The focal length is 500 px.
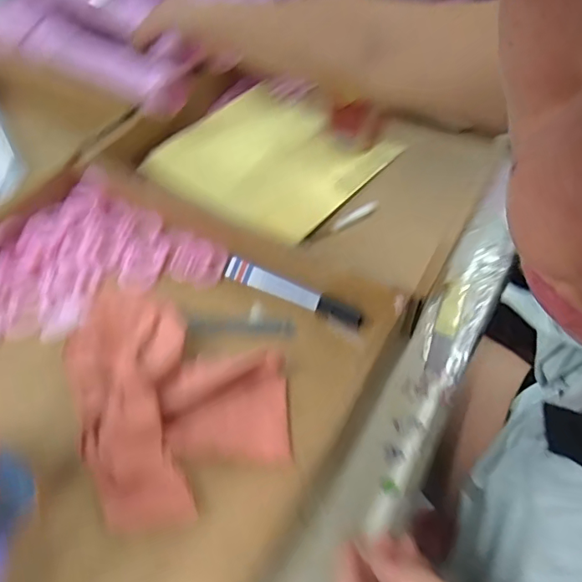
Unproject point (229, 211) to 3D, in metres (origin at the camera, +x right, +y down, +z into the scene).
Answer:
(-0.065, -0.084, 0.528)

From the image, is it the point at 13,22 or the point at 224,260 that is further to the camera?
the point at 13,22

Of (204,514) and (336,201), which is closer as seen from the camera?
(204,514)

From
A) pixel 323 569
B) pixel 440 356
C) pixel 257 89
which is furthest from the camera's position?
pixel 257 89

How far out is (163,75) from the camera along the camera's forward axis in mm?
549

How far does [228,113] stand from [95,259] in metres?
0.275

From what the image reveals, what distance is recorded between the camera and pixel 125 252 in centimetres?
48.9

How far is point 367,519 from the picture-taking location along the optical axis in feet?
1.115

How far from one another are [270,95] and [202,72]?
3.96 inches

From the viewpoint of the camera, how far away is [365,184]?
55.2cm

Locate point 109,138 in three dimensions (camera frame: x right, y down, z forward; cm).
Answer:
(-19.5, -16.4, 53.8)

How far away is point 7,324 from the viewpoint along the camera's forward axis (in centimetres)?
43.6

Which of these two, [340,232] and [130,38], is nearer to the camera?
[340,232]

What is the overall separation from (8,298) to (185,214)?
0.591ft

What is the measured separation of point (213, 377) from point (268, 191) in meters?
0.251

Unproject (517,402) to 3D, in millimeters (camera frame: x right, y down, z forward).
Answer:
(222, 110, 493)

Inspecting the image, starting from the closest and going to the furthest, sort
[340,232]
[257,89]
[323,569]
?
[323,569] → [340,232] → [257,89]

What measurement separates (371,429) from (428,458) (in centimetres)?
4.6

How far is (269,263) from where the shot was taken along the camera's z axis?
18.22 inches

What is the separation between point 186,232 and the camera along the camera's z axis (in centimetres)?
49.4

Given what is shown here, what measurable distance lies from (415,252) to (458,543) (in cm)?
27.2

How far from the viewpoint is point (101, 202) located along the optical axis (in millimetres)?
505

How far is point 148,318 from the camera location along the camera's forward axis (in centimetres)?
40.6
